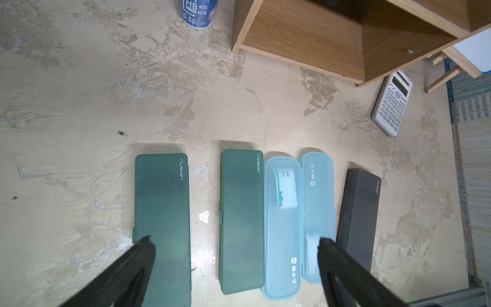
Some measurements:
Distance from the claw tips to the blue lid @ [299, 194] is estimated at 241 millimetres.
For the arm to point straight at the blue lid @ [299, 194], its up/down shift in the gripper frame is 119 millimetres down.
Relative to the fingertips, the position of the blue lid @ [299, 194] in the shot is higher.
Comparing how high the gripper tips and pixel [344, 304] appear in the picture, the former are higher.
